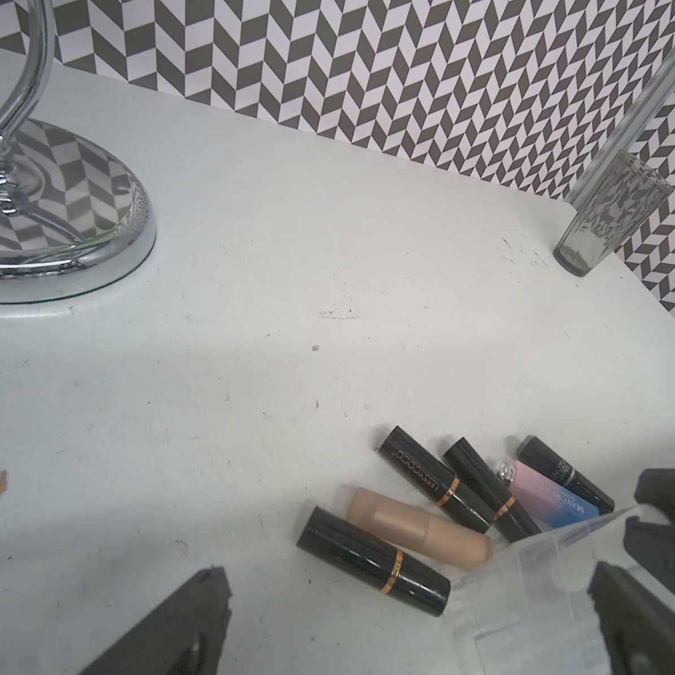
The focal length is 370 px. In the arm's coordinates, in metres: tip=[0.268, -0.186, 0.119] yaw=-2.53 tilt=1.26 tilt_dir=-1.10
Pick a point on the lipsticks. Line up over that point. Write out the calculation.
Lipsticks: at (417, 526)
Where the gripper would land: (295, 652)
Error right in the image ≈ 0.057 m
Error up in the image ≈ 0.057 m
Image right, in the arm's axes = (cos(yaw), sin(yaw)) = (cos(-2.53), sin(-2.53)) = (-0.819, -0.574)
Image up, in the arm's axes = (-sin(yaw), cos(yaw)) = (0.574, -0.819)
Move = error right × image right + error up × image up = 0.057 × (-0.819, -0.574) + 0.057 × (0.574, -0.819) = (-0.014, -0.079) m
Goal = tip + move = (0.268, -0.186) + (-0.014, -0.079) = (0.254, -0.265) m
Distance to move = √((-0.014)² + (-0.079)²) = 0.080 m
Lined up before moving (within 0.02 m)? 0.080 ≥ 0.02, so no
